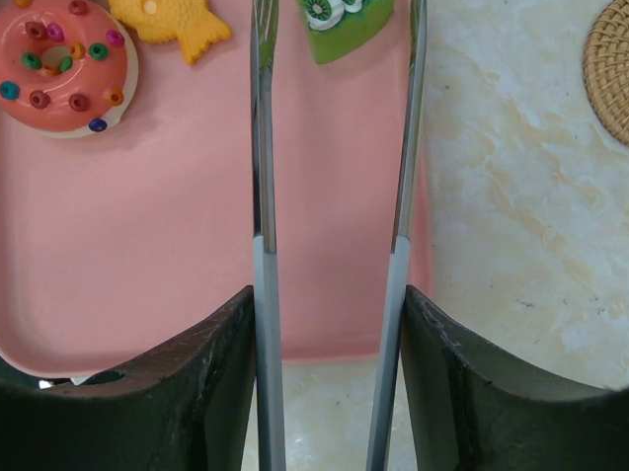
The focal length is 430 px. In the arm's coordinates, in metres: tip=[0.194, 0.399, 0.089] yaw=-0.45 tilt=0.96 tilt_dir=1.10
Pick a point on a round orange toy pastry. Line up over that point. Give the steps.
Round orange toy pastry: pixel (55, 63)
Spot straight below the gripper: (330, 289)
Error right in the picture ≈ -0.133 m
Error up in the picture ≈ 0.107 m
Picture right, in the arm's axes = (cos(yaw), sin(yaw)) = (cos(-0.45), sin(-0.45)) = (0.900, -0.435)
Picture up, in the arm's axes = (-sin(yaw), cos(yaw)) = (0.435, 0.900)
Move = error right × picture right + error up × picture up = -0.133 × (0.900, -0.435) + 0.107 × (0.435, 0.900) = (-0.073, 0.154) m
New position = tip + move = (0.194, 0.399) + (-0.073, 0.154) = (0.121, 0.553) m
Distance to move = √((-0.073)² + 0.154²) = 0.170 m
Lined up to begin with (within 0.02 m)? 0.170 ≥ 0.02, so no
